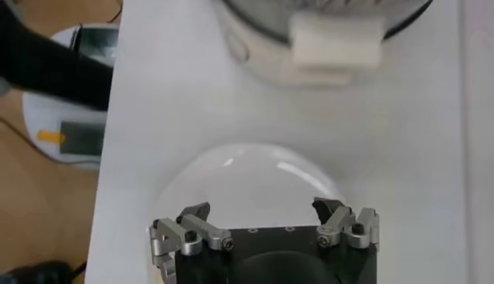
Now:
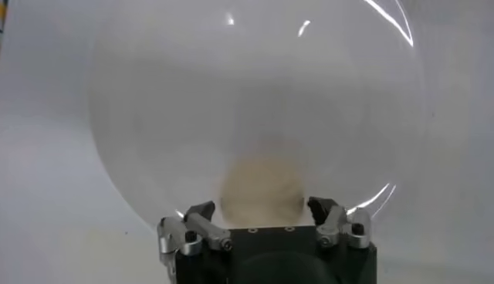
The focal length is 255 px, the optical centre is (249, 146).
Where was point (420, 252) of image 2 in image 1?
out of view
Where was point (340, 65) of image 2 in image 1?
[294, 218]
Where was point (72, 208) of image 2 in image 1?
out of view
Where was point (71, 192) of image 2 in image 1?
out of view
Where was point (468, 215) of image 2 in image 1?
out of view
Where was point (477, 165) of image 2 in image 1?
[402, 273]
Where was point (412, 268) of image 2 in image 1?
out of view
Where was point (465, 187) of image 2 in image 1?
out of view
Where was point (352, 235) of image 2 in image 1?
on the gripper
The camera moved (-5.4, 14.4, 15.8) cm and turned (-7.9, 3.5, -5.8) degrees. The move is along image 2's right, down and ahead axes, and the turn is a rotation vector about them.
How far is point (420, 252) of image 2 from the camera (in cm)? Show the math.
Match in image 1: out of view, so can't triangulate
Estimated depth ≈ 27.5 cm
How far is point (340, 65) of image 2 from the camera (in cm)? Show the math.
Match in image 1: (294, 218)
Lens distortion: small
With the camera's turn undone = (294, 218) rotated by (7.9, -3.5, 5.8) degrees = (272, 184)
Shift in y = 184 − 65 = 119 px
Pixels from centre = 184 − 146 = 38 px
Depth = (focal length × move down − pixels from centre × move ahead) / shift = (255 × 14.4 − 38 × 15.8) / 119 = (3672 − 600.4) / 119 = 3071.6 / 119 = 25.8 cm
